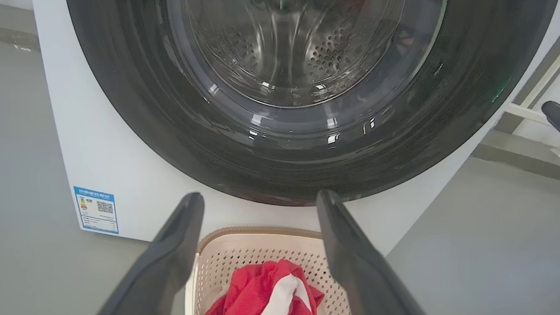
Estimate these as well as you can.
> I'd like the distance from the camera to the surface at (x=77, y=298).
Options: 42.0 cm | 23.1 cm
42.0 cm
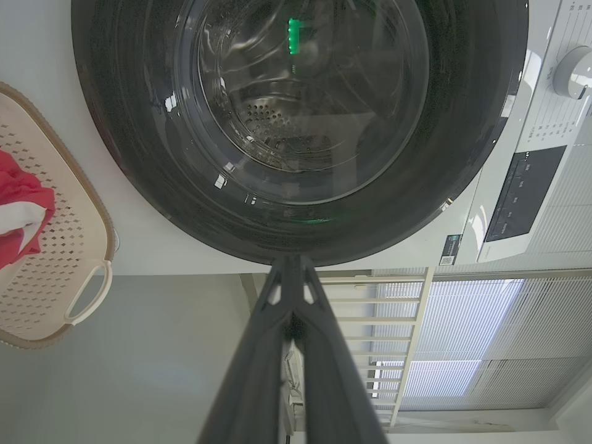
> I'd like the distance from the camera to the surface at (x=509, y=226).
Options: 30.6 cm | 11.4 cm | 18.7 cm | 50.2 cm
50.2 cm
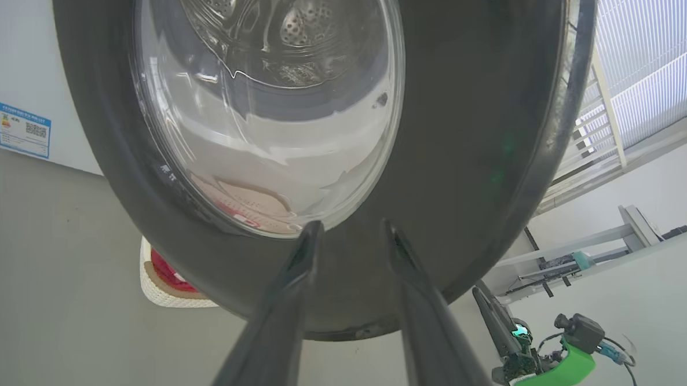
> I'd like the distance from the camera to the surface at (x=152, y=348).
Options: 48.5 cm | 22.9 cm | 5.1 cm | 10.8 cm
48.5 cm
